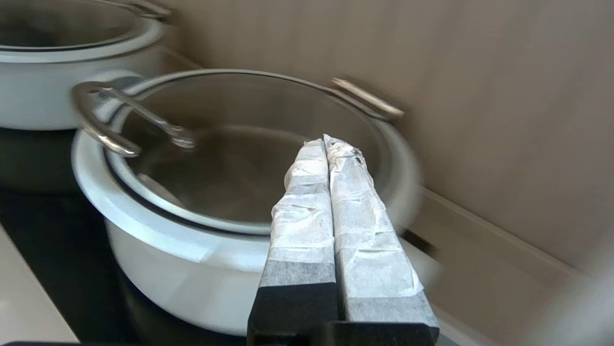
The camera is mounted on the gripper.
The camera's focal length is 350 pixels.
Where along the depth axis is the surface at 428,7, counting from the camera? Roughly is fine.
37cm
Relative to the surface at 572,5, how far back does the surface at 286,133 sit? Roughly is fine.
14cm
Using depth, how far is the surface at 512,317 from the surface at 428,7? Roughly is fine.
33cm
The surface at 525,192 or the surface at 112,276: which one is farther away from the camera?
the surface at 525,192
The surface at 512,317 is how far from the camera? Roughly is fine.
33cm
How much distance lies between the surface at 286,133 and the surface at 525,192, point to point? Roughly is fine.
28cm
